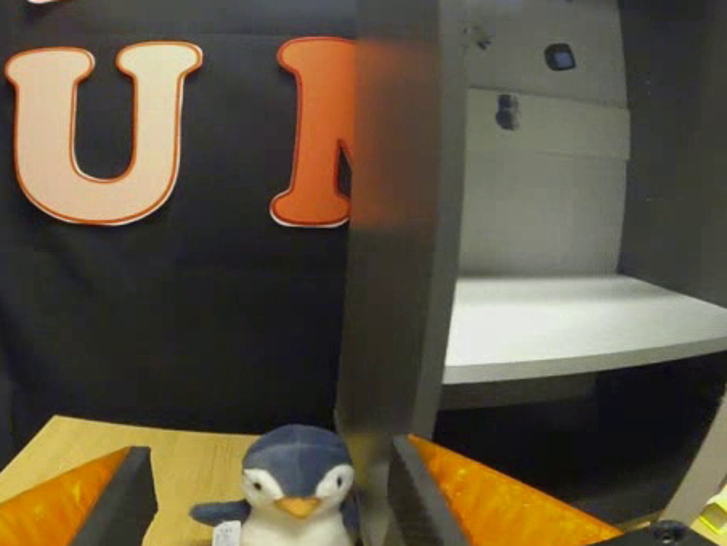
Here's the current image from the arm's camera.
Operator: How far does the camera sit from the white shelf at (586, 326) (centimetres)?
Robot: 39
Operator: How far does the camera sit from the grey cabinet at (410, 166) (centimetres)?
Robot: 35
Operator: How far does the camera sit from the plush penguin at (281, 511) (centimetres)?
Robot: 41
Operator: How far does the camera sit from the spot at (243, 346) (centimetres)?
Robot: 78
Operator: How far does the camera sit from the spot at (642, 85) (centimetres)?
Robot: 56
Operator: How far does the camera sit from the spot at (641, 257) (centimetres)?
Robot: 60
